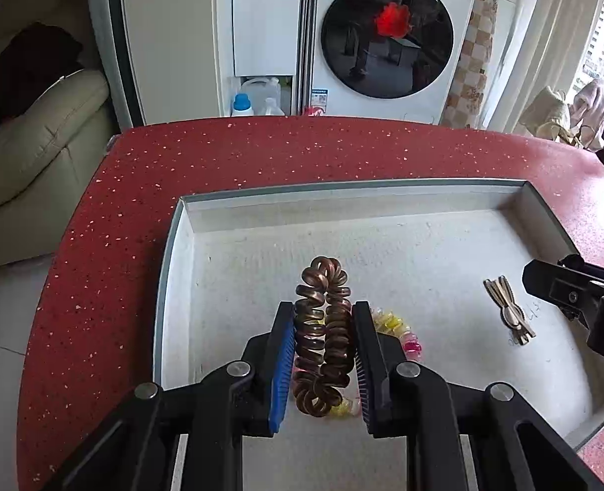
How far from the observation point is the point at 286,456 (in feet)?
0.42

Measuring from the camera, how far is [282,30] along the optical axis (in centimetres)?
87.8

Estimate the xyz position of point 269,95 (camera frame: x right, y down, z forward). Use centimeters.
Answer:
(-13.0, -55.4, 104.3)

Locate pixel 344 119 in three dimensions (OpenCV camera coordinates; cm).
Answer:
(4.7, -14.3, 32.5)

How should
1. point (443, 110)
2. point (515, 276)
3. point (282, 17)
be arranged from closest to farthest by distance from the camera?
point (515, 276) → point (282, 17) → point (443, 110)

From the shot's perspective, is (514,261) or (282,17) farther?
(282,17)

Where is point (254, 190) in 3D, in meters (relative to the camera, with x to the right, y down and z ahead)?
(-0.031, -0.035, 0.195)

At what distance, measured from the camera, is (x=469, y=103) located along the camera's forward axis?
1093 millimetres

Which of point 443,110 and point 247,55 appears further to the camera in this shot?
point 443,110

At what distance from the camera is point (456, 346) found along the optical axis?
0.530 ft

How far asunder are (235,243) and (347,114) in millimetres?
1075

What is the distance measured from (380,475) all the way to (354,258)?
5.36 inches

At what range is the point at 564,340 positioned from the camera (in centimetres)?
15.6

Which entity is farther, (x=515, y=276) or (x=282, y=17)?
(x=282, y=17)

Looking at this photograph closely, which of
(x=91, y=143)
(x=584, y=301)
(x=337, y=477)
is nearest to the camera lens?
(x=584, y=301)

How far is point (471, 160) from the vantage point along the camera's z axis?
29.1 cm

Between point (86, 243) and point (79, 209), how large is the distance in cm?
4.8

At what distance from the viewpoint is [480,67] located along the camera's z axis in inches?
37.97

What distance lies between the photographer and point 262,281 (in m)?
0.19

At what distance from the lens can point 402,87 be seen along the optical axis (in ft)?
3.36

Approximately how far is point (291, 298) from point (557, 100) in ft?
2.93

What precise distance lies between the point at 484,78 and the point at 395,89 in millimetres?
430

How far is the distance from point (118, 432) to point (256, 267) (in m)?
0.15
